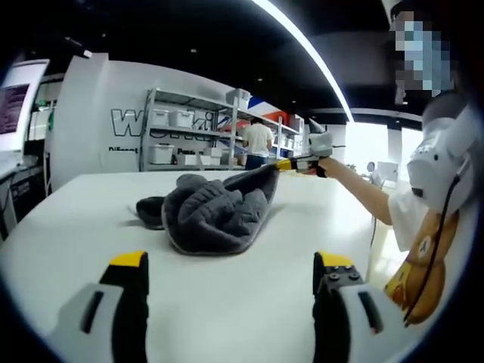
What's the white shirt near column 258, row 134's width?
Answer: 0.42 meters
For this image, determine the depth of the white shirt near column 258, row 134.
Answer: 2.53 meters
